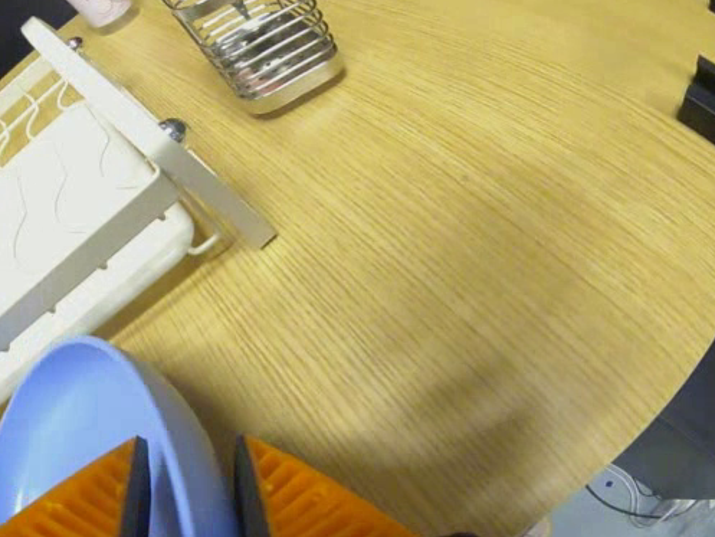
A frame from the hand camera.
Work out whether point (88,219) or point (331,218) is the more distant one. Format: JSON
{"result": "point (88,219)"}
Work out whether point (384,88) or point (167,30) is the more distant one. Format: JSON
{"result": "point (167,30)"}
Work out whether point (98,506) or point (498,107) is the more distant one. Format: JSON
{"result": "point (498,107)"}
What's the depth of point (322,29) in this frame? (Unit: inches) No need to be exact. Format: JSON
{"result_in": 9}
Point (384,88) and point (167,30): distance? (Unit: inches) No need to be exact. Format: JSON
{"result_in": 11}
